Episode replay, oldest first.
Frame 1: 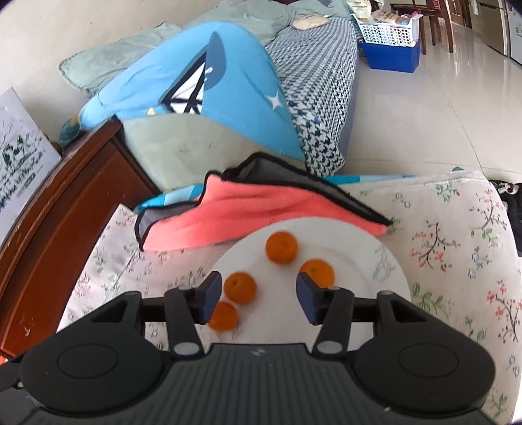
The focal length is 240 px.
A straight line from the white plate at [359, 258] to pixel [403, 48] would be 1544 mm long.
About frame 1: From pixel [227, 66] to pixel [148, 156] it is 260 mm.
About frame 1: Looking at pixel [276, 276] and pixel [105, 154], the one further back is pixel [105, 154].
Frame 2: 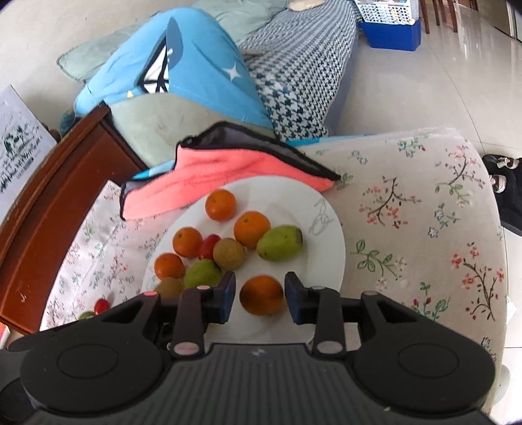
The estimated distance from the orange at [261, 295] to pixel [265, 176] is 138 mm.
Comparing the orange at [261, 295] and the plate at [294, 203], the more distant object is the plate.
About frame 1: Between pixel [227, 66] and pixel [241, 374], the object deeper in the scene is pixel [227, 66].
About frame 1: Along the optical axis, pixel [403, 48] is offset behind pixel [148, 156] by 573 mm.
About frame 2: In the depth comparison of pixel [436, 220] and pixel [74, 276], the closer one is pixel [436, 220].
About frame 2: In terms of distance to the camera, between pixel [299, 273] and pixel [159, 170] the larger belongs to pixel [159, 170].
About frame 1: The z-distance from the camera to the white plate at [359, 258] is 210 mm.
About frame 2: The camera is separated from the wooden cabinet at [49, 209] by 324 mm.
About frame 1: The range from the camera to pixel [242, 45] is 230 mm.
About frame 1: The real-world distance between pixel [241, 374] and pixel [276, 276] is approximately 194 mm.
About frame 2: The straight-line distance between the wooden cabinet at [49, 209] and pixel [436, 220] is 554 mm.
